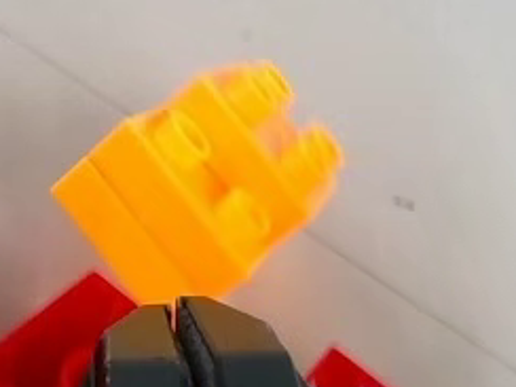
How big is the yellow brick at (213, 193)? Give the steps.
Actual span ~ 3.3 cm
Opposite edges: (148, 112), (264, 257)
Span in pixels = sqrt((264 - 148)**2 + (257 - 112)**2) = 186 px
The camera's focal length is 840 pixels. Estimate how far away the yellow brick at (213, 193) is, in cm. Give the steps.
Distance = focal length * actual span / span in pixels = 840 * 3.3 / 186 = 14.9 cm
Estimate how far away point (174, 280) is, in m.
0.147
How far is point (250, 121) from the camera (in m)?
0.156
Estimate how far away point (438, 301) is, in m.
0.190
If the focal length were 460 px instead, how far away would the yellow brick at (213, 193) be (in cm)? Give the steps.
Distance = focal length * actual span / span in pixels = 460 * 3.3 / 186 = 8.2 cm
